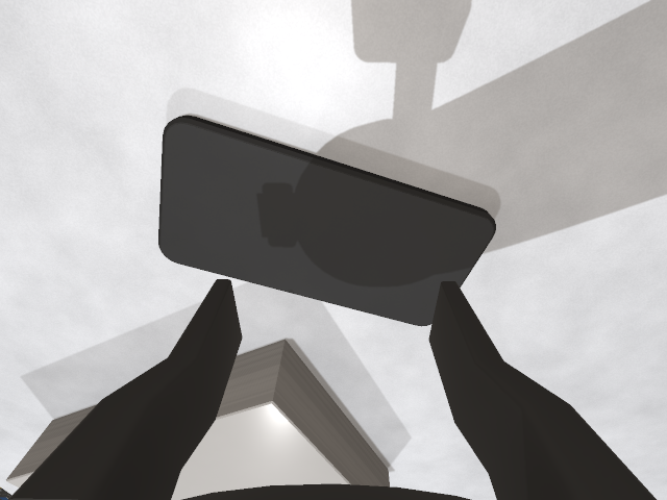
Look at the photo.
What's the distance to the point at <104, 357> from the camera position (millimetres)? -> I'd say 216 mm.
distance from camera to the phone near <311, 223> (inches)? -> Maybe 6.0 in.
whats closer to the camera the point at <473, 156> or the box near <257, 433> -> The point at <473, 156>, by the look of it.
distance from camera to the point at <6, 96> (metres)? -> I'd say 0.135 m.
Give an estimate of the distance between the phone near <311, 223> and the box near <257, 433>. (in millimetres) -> roughly 119 mm
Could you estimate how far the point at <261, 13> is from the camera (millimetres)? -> 118 mm.
